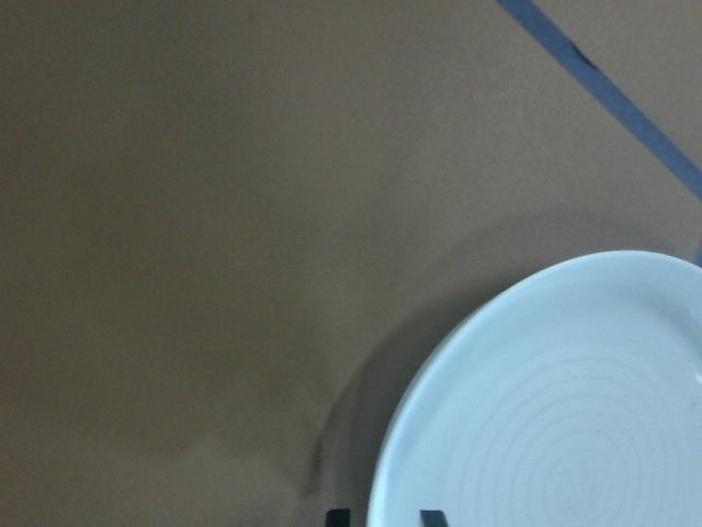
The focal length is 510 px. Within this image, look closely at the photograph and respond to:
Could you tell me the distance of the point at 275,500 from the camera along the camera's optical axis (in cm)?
16.8

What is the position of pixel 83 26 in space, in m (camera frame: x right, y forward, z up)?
(-0.077, 0.146, 0.069)

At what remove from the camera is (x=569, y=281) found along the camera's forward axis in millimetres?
180

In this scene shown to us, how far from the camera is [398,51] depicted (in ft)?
0.57

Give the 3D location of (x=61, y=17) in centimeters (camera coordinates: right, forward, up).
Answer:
(-8.2, 14.4, 7.1)

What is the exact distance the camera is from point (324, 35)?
0.542 feet

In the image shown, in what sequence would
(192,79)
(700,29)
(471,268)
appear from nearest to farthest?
(192,79)
(471,268)
(700,29)

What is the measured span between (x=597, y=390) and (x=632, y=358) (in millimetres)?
20

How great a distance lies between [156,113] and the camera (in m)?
0.15

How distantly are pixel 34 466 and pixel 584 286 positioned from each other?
0.19 metres

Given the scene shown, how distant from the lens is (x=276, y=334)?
0.17m

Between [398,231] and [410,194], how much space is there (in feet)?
0.04

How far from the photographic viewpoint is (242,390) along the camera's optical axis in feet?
0.54

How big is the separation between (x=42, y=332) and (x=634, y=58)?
9.07 inches

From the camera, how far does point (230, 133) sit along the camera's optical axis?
0.521 feet

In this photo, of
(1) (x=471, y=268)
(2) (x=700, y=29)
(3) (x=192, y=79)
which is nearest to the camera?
(3) (x=192, y=79)

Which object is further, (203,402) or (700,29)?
(700,29)

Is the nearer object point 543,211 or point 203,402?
point 203,402

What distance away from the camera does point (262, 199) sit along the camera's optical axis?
16.3 centimetres

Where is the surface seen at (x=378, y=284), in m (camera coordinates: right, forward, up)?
(0.009, 0.174, -0.006)

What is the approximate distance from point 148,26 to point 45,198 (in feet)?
0.19

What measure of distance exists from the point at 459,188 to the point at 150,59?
10.8 cm

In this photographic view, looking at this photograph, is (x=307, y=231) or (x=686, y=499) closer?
(x=307, y=231)
